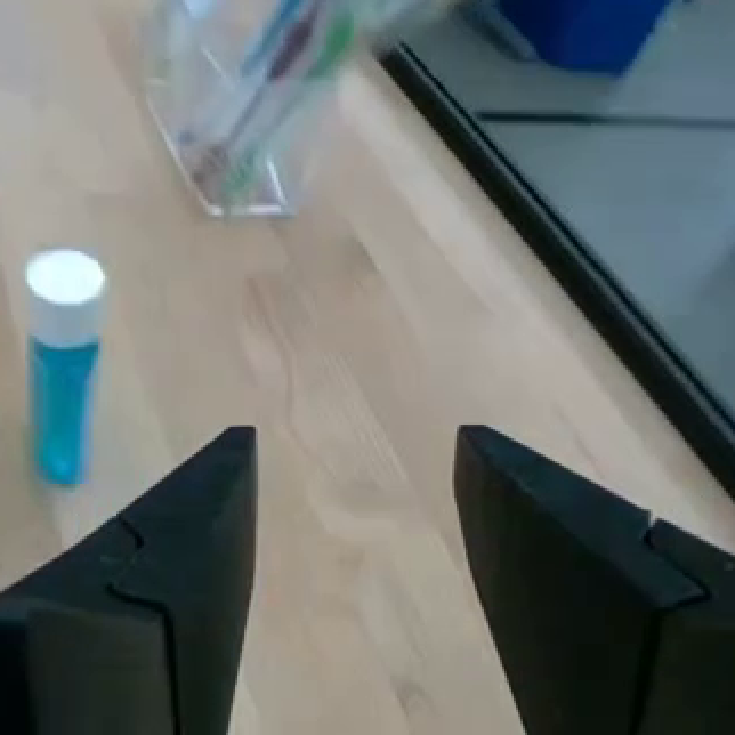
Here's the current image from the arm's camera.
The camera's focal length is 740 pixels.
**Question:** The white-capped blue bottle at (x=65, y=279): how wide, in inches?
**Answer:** 0.8

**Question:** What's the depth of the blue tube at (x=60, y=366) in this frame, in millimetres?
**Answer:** 224

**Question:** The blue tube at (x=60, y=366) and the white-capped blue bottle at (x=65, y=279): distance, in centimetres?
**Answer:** 2.9

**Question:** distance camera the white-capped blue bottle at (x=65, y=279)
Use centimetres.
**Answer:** 21.2

